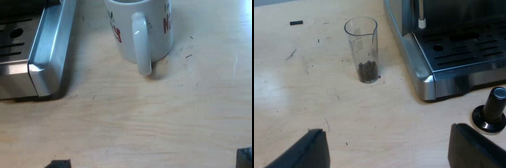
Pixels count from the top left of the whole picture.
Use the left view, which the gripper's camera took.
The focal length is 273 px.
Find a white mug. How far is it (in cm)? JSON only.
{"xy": [143, 31], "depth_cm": 29.8}
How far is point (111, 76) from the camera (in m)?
0.373
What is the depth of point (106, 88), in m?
0.361
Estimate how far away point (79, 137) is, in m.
0.325
